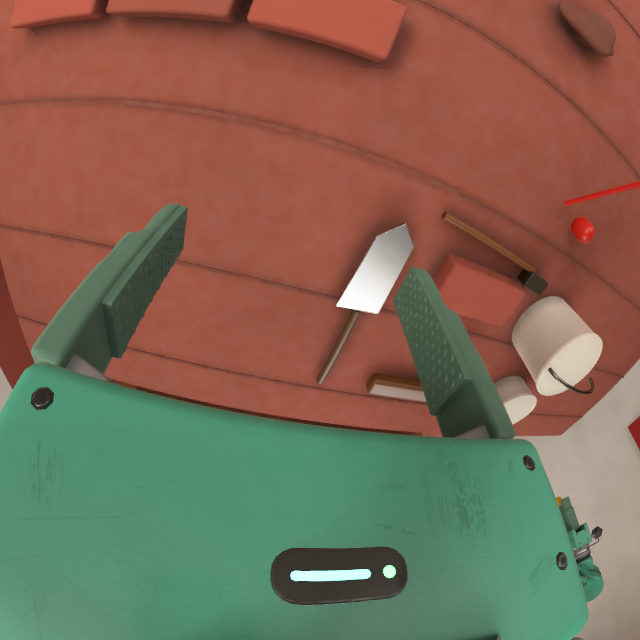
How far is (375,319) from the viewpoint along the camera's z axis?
0.726 metres

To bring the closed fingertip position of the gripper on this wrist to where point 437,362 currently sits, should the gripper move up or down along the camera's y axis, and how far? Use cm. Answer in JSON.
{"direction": "down", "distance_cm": 4.5}

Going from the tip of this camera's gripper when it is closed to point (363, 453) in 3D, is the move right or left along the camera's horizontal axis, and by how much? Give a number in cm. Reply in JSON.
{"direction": "right", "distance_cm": 1.7}

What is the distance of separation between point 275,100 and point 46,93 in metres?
0.456

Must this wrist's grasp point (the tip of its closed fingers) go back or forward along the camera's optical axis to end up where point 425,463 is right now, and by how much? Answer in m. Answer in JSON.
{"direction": "back", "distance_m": 0.092}

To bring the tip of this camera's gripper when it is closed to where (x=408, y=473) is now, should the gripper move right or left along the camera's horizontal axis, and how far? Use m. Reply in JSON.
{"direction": "right", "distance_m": 0.024}

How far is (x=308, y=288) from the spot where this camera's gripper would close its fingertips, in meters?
0.522

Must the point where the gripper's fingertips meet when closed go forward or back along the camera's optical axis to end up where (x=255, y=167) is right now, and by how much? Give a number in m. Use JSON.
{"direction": "forward", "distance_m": 0.355}

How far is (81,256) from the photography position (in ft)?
1.878

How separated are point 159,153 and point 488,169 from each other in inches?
23.46

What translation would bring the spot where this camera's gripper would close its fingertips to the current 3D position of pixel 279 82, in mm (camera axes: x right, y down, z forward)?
(-54, -342, 264)

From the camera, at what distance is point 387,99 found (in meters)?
0.429

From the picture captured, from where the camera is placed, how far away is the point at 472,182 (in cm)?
52.1

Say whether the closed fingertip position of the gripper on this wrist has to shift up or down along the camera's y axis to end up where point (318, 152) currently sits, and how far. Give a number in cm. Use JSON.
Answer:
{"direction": "up", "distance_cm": 24.9}

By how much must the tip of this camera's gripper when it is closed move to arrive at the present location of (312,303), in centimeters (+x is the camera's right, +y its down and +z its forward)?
(-0.6, -0.6, 54.6)

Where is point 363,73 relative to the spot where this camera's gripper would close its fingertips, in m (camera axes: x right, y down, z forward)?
(0.078, -0.358, 0.258)

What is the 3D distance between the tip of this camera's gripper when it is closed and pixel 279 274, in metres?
0.505

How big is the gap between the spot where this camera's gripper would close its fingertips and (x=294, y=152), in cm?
42.5

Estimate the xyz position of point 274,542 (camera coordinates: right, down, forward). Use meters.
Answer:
(-0.006, 0.028, 0.034)

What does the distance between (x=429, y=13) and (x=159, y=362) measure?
38.22 inches
